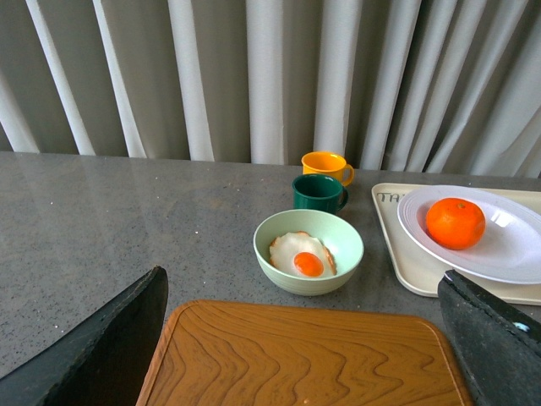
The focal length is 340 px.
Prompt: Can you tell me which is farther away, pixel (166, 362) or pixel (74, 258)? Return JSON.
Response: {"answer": "pixel (74, 258)"}

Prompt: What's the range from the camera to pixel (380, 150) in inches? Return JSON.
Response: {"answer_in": 26.4}

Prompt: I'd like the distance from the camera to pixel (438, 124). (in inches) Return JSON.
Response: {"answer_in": 24.5}

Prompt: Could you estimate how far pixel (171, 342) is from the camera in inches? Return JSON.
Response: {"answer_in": 13.1}

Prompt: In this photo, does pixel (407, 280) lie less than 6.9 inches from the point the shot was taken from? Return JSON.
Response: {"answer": false}

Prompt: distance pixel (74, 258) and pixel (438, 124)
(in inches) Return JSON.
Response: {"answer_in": 25.2}

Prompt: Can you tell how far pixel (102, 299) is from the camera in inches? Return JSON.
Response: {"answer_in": 15.5}

